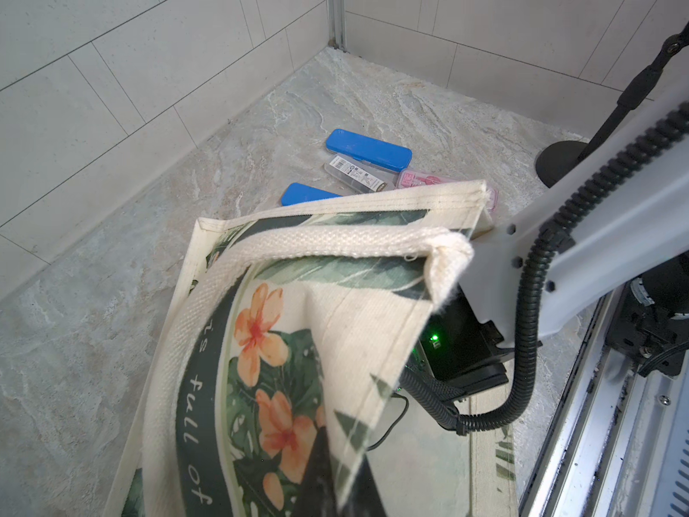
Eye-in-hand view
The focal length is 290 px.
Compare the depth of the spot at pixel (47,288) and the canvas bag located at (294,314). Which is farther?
The spot at pixel (47,288)
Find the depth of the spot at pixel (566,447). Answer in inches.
12.3 inches
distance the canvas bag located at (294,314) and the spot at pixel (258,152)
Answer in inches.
20.1 inches
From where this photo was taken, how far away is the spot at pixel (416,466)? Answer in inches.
12.1 inches
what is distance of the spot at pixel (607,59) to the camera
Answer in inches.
20.3 inches
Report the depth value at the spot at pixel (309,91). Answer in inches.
25.6 inches
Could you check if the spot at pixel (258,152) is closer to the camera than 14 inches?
No
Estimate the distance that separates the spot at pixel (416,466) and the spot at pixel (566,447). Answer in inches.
6.6 inches
